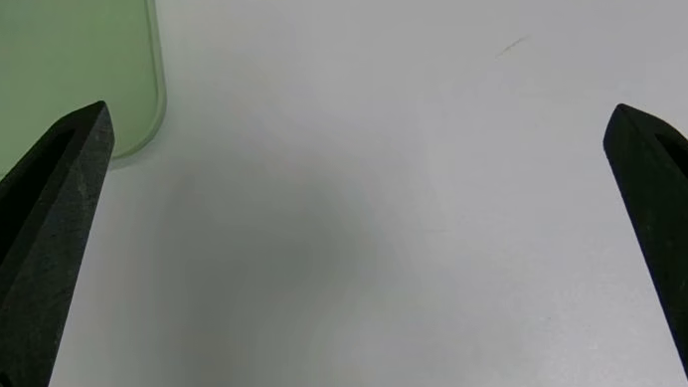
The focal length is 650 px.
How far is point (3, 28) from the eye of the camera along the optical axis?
1.272 ft

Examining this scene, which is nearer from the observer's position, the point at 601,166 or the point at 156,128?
the point at 601,166

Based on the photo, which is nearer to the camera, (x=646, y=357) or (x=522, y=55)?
(x=646, y=357)

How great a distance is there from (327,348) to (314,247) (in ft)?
0.175

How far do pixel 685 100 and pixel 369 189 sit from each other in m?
0.172

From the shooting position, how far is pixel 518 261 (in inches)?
13.45

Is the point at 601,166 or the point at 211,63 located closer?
the point at 601,166

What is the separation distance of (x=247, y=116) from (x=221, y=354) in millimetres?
132

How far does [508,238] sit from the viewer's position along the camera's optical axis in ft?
1.128

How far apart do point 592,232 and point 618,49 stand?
10.1cm

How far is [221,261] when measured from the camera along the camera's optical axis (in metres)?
0.355

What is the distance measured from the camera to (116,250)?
14.24 inches

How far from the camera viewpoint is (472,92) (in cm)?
35.7

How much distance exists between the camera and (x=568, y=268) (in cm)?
33.9

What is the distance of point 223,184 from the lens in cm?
36.2

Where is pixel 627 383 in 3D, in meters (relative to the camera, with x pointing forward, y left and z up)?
(0.328, -0.137, -0.092)

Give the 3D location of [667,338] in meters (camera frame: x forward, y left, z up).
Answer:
(0.330, -0.158, -0.070)

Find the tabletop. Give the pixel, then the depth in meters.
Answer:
(356,241), 0.351 meters
